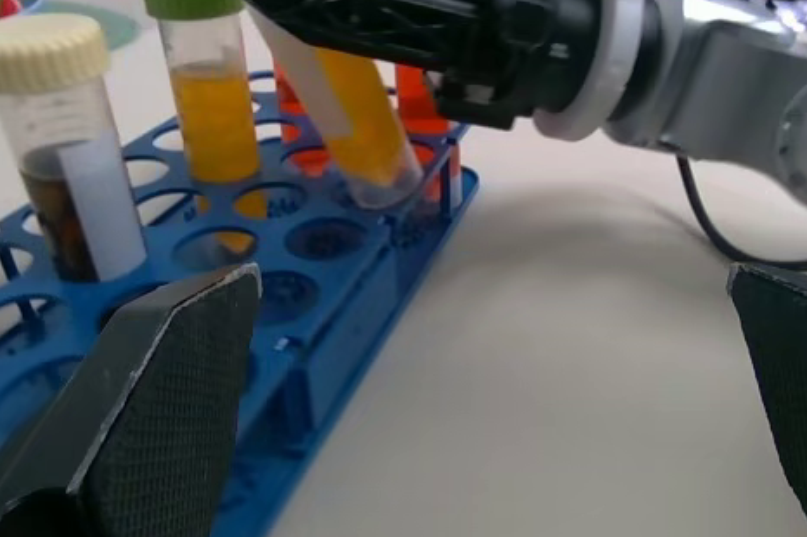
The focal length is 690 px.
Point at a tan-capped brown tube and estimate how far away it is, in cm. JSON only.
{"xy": [37, 146], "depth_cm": 18.4}
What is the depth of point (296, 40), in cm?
21.6
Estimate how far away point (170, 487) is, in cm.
7.1
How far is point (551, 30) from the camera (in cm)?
21.3
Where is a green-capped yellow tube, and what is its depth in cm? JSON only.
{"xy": [210, 94], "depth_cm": 24.8}
